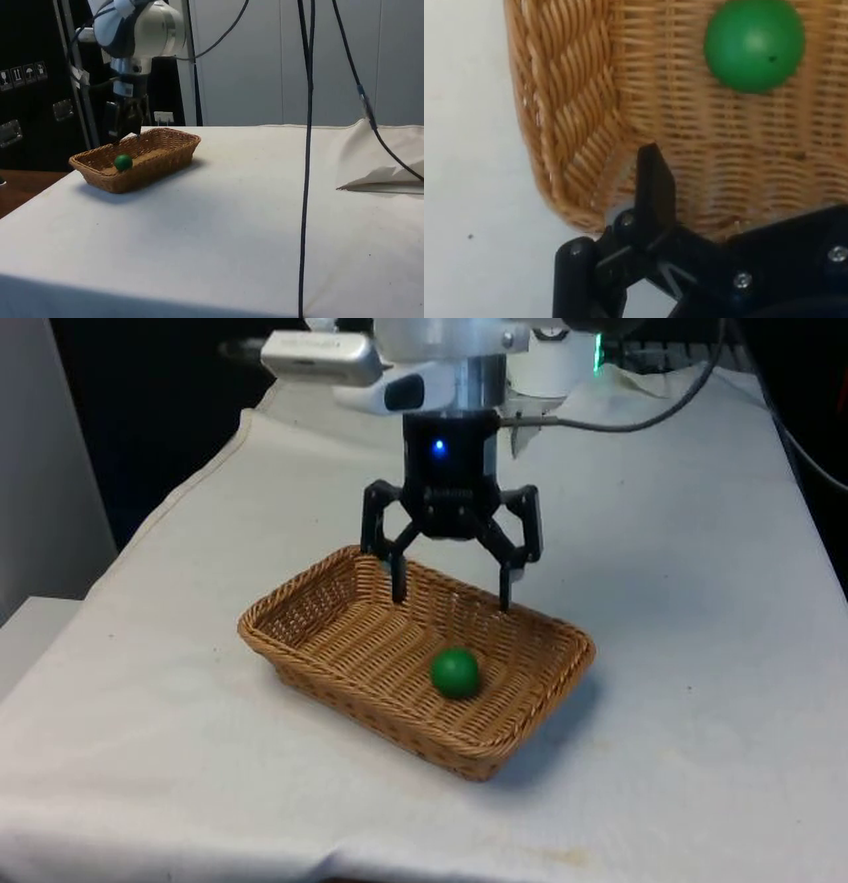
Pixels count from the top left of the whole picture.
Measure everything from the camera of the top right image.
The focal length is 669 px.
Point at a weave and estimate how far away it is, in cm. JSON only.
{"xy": [556, 100], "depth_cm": 30.5}
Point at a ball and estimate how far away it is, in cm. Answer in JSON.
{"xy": [754, 40], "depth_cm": 27.6}
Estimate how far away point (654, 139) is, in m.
0.350
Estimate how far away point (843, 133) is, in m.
0.334
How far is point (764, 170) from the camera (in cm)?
33.7
